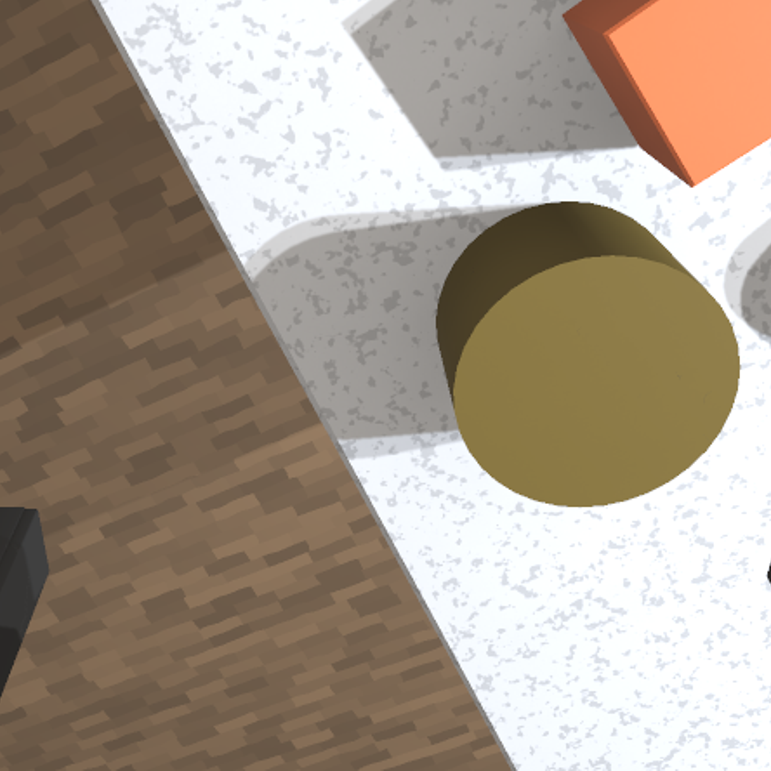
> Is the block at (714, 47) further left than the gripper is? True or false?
False.
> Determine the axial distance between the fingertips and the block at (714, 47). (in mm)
About 77 mm.
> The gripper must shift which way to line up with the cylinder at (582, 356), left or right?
Right.
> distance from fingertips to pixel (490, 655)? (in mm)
About 166 mm.
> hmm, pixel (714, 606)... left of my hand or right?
Right.
